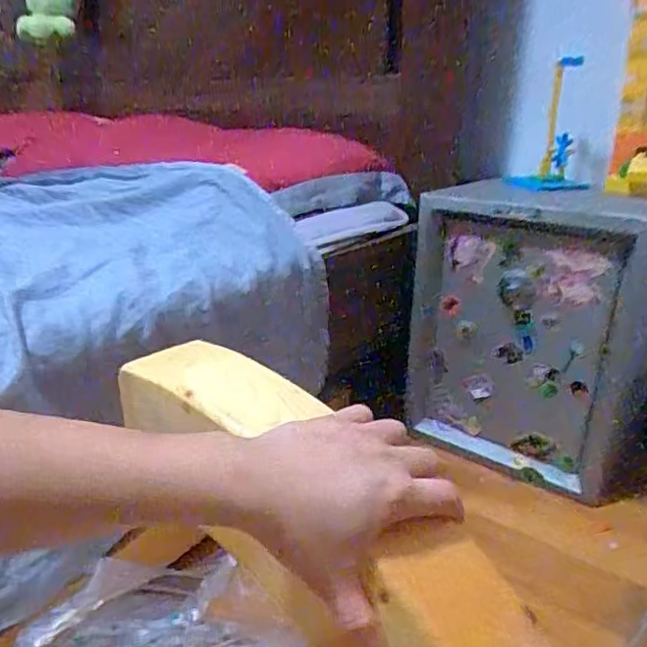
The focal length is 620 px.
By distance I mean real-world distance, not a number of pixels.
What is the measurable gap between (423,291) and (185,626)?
1.859 feet

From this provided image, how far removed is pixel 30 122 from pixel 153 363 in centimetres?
124.6

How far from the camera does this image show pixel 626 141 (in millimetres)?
925

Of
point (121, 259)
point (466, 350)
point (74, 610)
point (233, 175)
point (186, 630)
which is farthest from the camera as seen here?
point (466, 350)

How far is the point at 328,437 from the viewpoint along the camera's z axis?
340 millimetres

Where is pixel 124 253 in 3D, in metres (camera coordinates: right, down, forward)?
(-0.233, -0.081, 0.722)

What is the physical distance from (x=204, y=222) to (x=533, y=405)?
1.729 ft

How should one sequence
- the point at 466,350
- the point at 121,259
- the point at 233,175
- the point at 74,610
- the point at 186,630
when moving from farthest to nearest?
the point at 466,350
the point at 233,175
the point at 121,259
the point at 186,630
the point at 74,610

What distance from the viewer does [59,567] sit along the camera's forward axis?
1.773 ft

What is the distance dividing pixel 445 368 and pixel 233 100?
54.8 cm

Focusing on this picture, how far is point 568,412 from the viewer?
877mm

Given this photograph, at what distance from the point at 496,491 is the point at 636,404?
22.7 centimetres

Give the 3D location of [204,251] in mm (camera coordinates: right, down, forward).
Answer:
(-141, -84, 735)

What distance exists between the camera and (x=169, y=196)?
0.838 meters

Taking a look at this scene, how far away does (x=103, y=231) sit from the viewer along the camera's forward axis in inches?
32.67

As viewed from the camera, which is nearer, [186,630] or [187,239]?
[186,630]

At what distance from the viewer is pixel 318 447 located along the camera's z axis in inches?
12.91

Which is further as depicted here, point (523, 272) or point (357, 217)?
point (357, 217)

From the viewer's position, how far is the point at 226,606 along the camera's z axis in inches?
23.53

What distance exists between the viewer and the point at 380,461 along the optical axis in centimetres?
32.8

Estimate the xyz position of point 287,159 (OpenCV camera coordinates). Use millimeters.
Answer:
(-67, -293, 1136)

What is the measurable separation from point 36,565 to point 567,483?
27.50 inches

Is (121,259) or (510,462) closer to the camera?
(121,259)
